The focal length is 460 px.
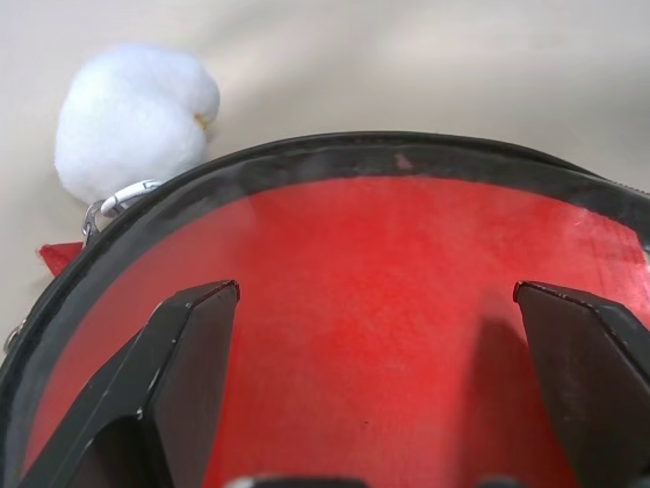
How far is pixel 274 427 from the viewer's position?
0.10m

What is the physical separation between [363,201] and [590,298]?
0.234 feet

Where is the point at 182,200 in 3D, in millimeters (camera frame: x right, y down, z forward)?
(-43, -13, 141)

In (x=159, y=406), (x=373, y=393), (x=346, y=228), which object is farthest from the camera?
(x=346, y=228)

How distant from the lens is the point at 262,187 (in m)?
0.14

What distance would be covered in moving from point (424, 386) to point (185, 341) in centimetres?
5.5

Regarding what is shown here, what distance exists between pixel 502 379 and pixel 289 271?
2.37 inches

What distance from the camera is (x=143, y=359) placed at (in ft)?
0.22

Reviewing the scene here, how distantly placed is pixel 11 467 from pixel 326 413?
0.06 m

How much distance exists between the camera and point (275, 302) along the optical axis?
0.12 m

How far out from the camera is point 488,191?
5.25 inches

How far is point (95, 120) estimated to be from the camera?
16.3 cm

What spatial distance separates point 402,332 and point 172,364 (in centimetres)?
5.9

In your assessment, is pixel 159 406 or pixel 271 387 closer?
pixel 159 406

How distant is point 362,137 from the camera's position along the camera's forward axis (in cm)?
15.0

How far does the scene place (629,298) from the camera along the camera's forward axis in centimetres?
10.8

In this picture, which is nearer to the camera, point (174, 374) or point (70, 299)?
point (174, 374)

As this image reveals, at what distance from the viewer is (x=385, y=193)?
0.14m

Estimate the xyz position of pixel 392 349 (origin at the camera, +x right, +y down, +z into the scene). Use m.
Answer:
(0.016, 0.025, 0.106)

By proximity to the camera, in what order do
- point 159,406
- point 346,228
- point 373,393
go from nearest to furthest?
point 159,406 < point 373,393 < point 346,228

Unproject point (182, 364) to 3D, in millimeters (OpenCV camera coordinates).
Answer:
(-21, 18, 69)

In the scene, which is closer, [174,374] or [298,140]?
[174,374]

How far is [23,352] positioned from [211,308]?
2.16 inches
